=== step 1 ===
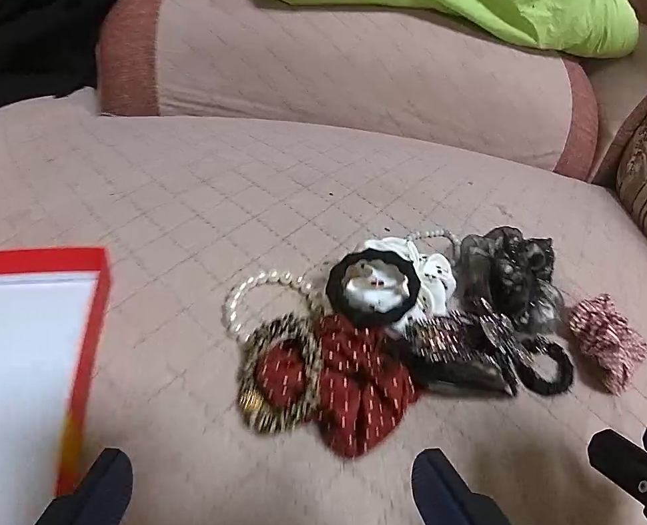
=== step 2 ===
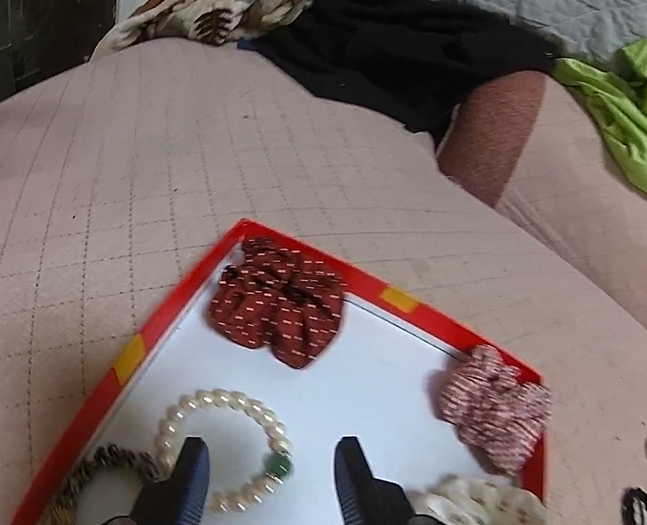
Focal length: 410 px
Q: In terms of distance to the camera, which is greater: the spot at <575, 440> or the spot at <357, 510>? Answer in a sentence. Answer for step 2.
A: From the camera's viewpoint, the farther of the spot at <575, 440> and the spot at <357, 510> is the spot at <575, 440>.
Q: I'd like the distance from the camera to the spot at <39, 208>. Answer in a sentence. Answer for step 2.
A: The camera sees the spot at <39, 208> at a depth of 0.280 m.
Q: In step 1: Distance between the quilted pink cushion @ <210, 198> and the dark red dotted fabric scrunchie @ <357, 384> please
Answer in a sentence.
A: In the real scene, the quilted pink cushion @ <210, 198> and the dark red dotted fabric scrunchie @ <357, 384> are separated by 0.218 m, point to point.
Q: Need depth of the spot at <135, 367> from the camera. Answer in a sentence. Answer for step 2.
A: Relative to the camera, the spot at <135, 367> sits at a depth of 0.199 m.
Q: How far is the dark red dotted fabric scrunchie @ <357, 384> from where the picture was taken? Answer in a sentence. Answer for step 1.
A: In camera coordinates, the dark red dotted fabric scrunchie @ <357, 384> has a depth of 0.210 m.
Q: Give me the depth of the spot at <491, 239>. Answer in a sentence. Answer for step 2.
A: From the lens, the spot at <491, 239> is about 0.470 m away.
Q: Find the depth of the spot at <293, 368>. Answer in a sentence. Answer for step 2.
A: The camera is separated from the spot at <293, 368> by 0.241 m.
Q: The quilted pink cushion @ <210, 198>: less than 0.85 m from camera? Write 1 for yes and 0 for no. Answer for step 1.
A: 1
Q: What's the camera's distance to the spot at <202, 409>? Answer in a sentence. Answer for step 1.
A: The spot at <202, 409> is at a depth of 0.205 m.
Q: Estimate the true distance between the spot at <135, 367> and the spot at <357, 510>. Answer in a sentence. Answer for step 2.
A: distance from the spot at <135, 367> to the spot at <357, 510> is roughly 0.162 m
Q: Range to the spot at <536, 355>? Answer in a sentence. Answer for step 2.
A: From where the picture was taken, the spot at <536, 355> is about 0.348 m away.
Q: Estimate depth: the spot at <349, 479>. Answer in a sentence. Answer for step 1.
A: In camera coordinates, the spot at <349, 479> has a depth of 0.192 m.
